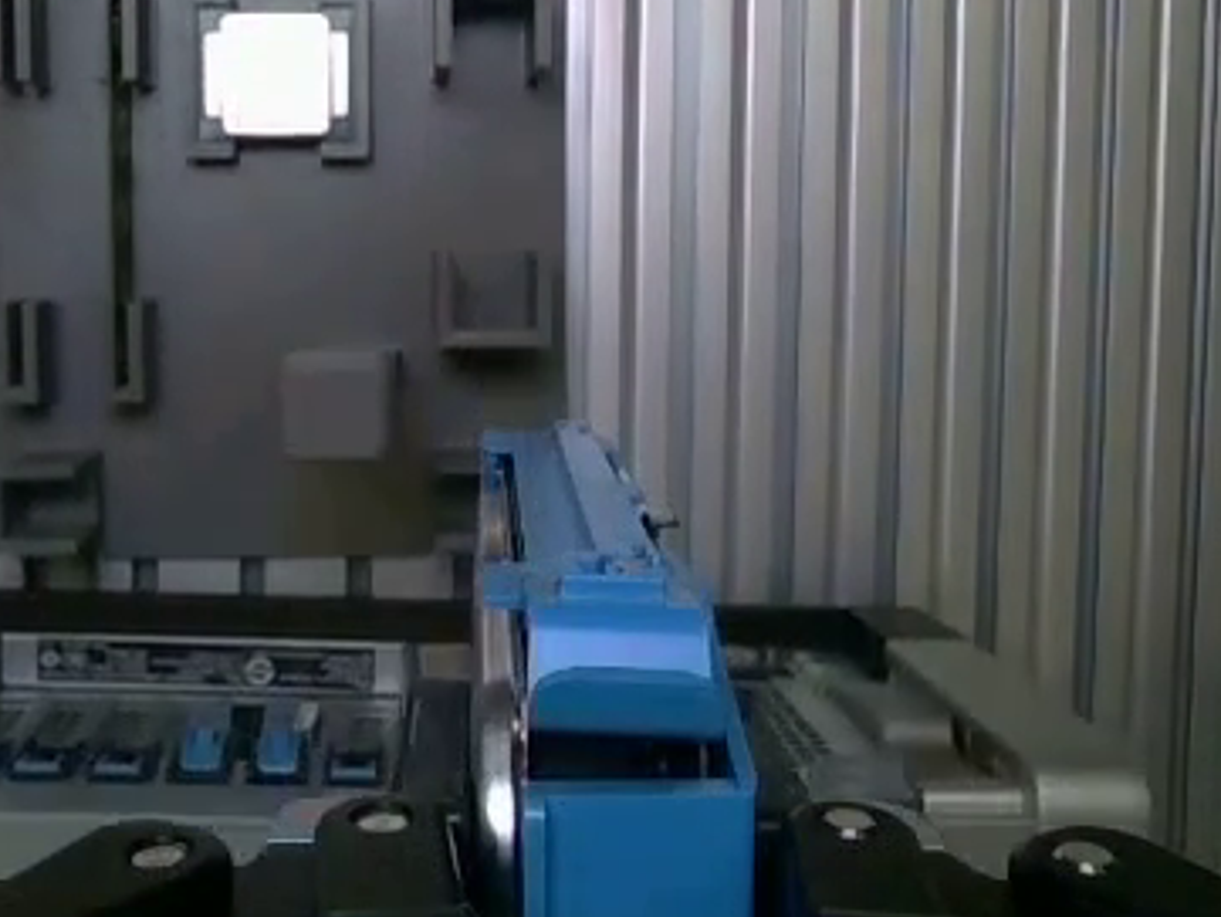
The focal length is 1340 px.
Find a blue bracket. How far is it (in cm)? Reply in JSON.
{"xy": [637, 779], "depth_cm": 12.7}
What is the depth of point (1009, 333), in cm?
50.3
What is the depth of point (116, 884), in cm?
10.3
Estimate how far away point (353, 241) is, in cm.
48.0
